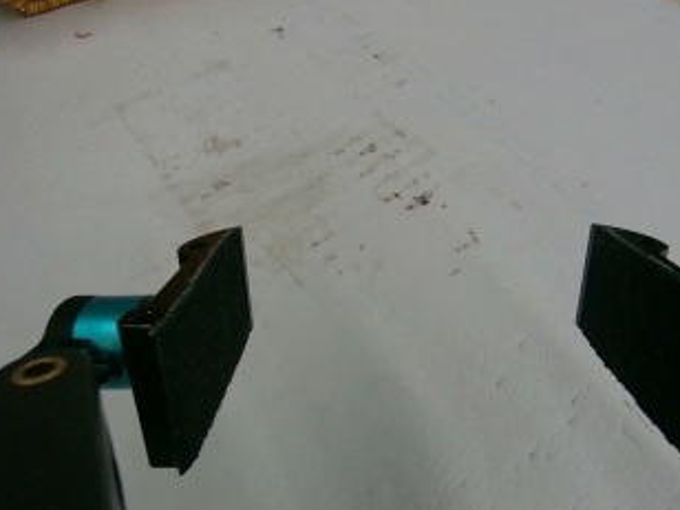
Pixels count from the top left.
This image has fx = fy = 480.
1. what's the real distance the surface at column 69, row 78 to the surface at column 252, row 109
approx. 127 millimetres
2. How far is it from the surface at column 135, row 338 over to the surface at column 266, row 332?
approx. 134 millimetres
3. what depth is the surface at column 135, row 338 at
approx. 70 millimetres
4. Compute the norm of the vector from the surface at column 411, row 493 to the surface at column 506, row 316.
approx. 81 millimetres
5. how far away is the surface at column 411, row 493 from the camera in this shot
approx. 164 millimetres
